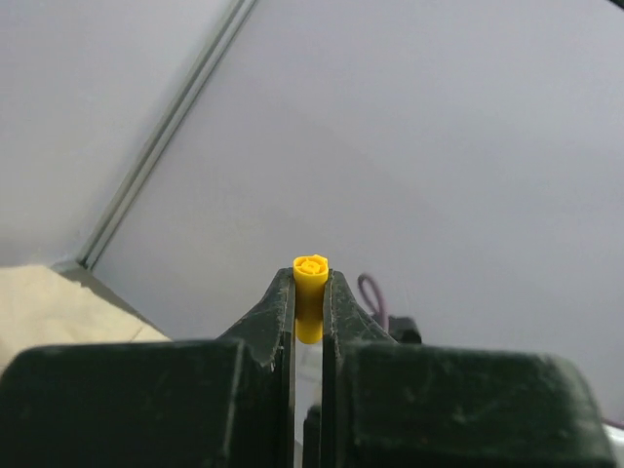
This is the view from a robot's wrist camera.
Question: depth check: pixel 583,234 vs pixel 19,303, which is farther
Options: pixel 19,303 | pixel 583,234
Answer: pixel 583,234

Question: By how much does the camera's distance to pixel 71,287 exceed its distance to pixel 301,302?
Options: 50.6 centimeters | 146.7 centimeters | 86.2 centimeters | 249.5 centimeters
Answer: 50.6 centimeters

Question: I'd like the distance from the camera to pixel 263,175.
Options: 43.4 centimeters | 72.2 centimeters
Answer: 72.2 centimeters

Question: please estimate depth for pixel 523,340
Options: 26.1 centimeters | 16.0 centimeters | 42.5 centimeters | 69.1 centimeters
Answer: 69.1 centimeters

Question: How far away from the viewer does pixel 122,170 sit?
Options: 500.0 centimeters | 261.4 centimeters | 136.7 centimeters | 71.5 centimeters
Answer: 71.5 centimeters

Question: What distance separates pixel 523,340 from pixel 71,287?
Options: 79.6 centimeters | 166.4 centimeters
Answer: 79.6 centimeters

